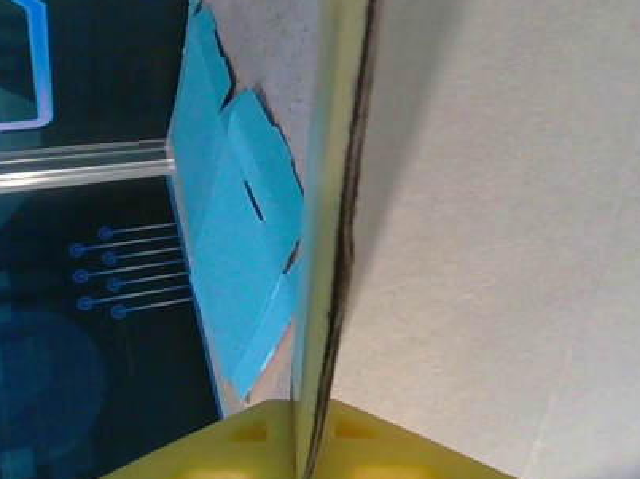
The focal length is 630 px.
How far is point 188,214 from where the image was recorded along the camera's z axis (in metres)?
0.67

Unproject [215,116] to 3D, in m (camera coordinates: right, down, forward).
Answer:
(-0.090, -0.106, 0.529)

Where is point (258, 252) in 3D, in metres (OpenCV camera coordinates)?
(-0.048, 0.009, 0.480)

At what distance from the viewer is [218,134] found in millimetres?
523

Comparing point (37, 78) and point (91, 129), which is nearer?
point (37, 78)

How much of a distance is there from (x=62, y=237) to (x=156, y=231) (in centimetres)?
12.3

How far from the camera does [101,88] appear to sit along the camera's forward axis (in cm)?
72.6

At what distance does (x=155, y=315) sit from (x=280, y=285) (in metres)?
0.41

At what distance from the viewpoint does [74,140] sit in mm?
811

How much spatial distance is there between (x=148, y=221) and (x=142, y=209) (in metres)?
0.02

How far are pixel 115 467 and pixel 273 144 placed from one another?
48.3 centimetres

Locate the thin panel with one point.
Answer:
(343, 134)

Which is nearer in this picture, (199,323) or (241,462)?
(241,462)

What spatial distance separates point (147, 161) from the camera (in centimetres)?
85.3

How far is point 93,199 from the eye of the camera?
2.756 feet

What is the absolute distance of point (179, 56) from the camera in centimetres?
71.2

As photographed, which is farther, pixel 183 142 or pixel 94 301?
pixel 94 301

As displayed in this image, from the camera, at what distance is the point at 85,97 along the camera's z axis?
734 millimetres
